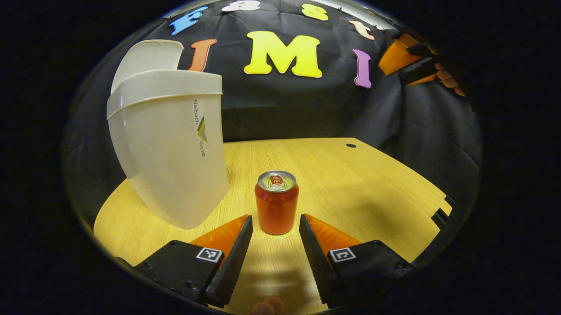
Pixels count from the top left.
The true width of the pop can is 0.05 metres.
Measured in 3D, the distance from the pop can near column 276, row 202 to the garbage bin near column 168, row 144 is 0.16 metres.
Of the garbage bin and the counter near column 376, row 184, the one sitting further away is the counter.
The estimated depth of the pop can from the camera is 0.16 metres.
